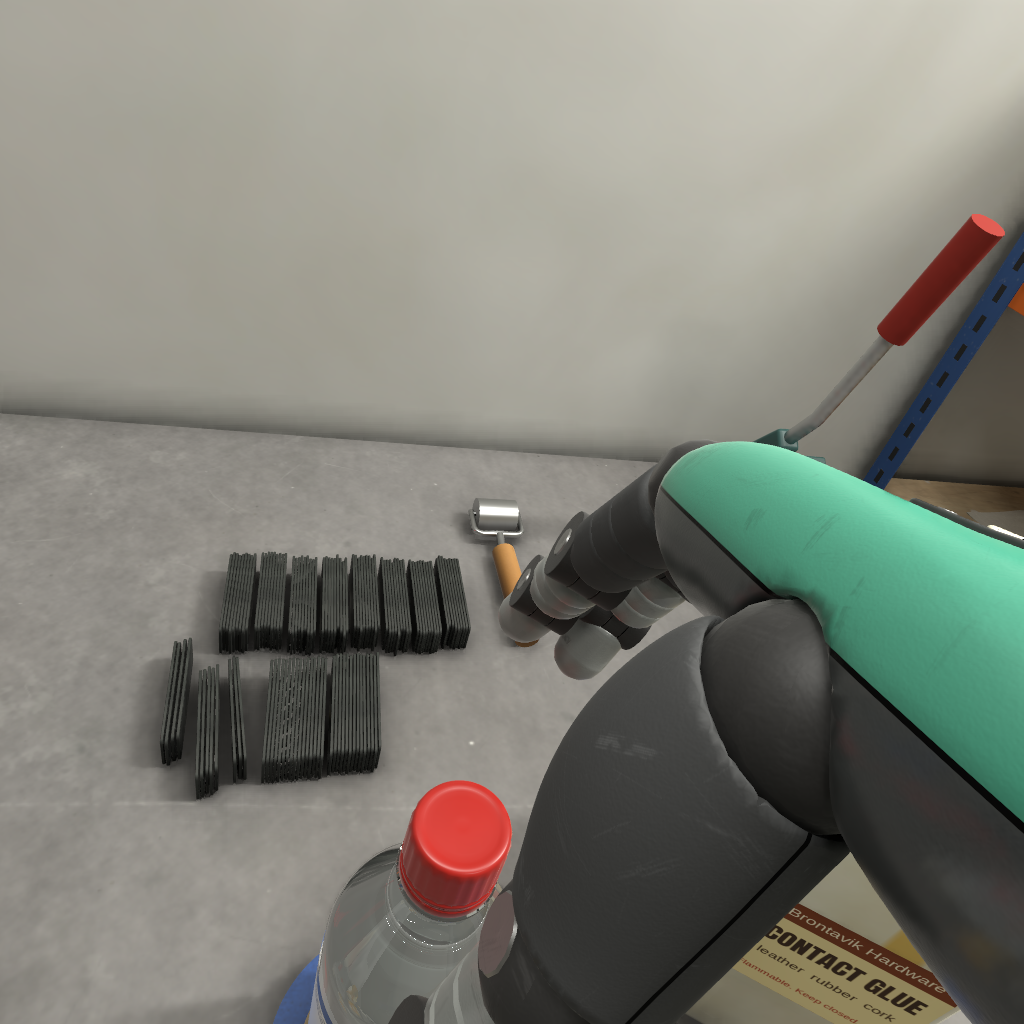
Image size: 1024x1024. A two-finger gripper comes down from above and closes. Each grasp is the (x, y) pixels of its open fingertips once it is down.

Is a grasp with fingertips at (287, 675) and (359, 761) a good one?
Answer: No

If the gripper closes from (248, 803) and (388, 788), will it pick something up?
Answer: No

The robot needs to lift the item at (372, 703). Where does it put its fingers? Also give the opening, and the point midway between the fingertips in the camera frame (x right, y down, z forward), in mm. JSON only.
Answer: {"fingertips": [[256, 721], [385, 719]], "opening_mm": 90, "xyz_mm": [-136, 150, 528]}

